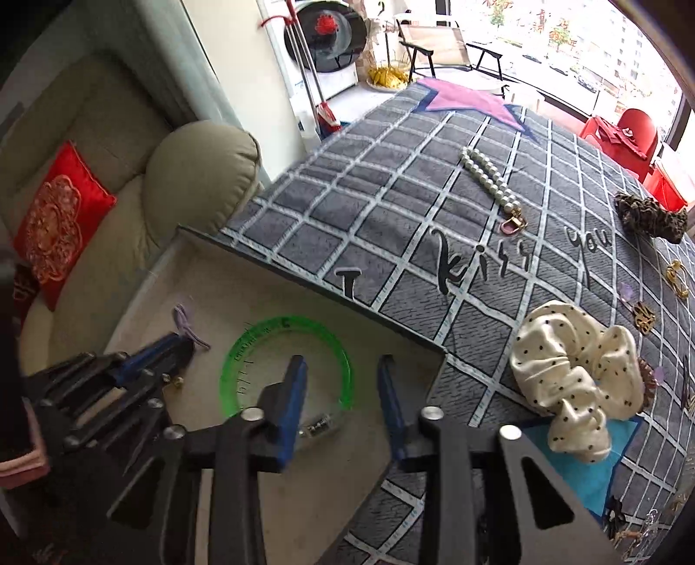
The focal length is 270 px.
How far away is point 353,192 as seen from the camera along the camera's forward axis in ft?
0.66

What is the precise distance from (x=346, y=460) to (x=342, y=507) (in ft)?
0.10

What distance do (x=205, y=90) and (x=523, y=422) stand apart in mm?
893

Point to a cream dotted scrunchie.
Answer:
(574, 383)

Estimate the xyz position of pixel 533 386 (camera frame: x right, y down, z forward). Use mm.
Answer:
(101, 46, 107)

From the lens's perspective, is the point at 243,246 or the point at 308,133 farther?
the point at 308,133

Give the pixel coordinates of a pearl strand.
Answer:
(491,183)

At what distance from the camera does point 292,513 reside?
0.11 metres

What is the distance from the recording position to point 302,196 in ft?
0.69

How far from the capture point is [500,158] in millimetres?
201

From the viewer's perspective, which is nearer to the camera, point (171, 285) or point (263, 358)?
point (263, 358)

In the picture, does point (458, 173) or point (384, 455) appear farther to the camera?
point (458, 173)

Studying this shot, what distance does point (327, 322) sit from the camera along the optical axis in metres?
0.15

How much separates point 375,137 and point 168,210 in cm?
34.2

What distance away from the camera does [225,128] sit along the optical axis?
39.8 cm

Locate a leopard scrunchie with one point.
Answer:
[652, 215]

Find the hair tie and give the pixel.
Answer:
[183,315]

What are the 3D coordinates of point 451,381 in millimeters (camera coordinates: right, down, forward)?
(62, 47, 134)

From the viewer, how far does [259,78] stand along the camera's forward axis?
2.177 ft

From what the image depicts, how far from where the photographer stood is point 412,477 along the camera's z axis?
0.11 m

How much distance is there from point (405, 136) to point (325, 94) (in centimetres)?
148.3

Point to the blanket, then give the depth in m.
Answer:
(391, 209), 0.188 m
